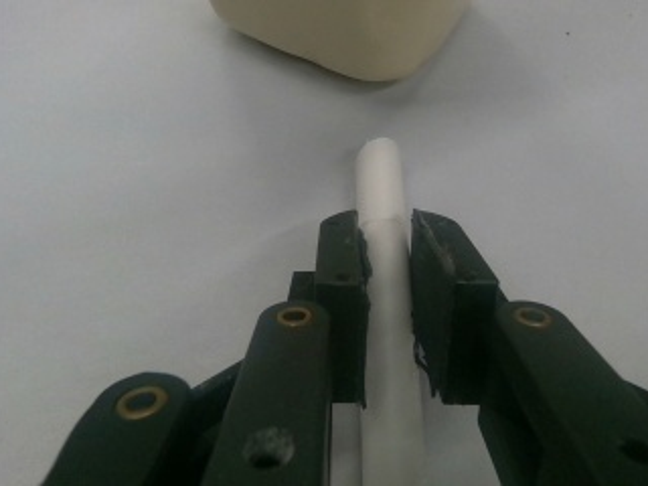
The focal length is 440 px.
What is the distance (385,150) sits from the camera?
0.387 feet

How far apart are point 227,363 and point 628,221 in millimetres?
115

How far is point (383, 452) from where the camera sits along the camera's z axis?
7.7 cm

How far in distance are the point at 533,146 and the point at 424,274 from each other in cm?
7.4

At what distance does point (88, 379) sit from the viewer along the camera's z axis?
0.101 meters

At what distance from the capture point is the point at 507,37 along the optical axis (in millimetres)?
158

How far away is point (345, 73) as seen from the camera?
0.136 metres

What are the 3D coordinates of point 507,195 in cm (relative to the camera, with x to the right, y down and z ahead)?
(5.3, -1.4, 12.5)

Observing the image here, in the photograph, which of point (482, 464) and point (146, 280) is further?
point (146, 280)

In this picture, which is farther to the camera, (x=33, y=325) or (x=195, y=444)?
(x=33, y=325)

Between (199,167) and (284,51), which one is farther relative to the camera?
(284,51)

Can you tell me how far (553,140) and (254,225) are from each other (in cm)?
9.6

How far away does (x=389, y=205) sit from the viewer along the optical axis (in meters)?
0.102

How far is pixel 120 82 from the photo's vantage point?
146 millimetres

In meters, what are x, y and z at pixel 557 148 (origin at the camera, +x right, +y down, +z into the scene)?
(0.073, -0.029, 0.133)

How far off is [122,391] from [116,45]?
0.444ft

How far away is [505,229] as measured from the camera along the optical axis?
119 mm

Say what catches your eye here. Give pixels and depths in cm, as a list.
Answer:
- thin white rod [381, 193]: 10.3 cm
